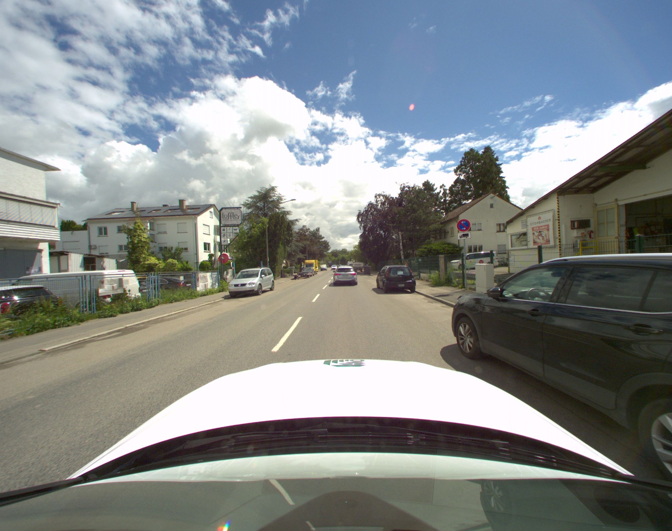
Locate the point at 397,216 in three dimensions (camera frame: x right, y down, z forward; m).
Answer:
(9.29, -7.73, 41.36)

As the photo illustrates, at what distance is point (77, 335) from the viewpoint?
671 cm

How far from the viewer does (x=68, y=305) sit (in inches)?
332

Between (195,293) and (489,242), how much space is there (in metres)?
33.1

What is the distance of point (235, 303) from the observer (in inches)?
457

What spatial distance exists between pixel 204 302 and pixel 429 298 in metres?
10.8

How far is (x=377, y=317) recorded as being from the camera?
23.6 ft

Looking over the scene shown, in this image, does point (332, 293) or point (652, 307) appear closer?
point (652, 307)

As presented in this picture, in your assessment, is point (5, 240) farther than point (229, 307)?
Yes

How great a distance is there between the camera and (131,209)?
3973 centimetres

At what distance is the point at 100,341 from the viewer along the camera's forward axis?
5.98 m

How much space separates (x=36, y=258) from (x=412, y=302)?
24.4 metres

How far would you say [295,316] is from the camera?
7.51 meters

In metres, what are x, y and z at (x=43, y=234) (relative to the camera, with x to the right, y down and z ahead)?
(-19.25, -1.87, 16.27)

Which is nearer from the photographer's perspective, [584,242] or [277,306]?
[277,306]

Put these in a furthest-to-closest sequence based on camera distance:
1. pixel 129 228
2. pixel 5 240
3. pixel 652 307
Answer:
pixel 129 228, pixel 5 240, pixel 652 307

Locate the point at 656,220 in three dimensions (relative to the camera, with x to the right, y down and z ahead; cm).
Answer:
(1880, -254, 1498)

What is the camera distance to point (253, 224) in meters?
32.4

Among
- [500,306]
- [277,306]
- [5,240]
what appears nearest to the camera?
[500,306]

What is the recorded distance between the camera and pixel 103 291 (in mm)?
9315

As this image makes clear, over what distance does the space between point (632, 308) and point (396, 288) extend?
11849mm

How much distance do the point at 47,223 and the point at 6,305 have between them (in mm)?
13664

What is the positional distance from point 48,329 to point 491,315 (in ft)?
37.1
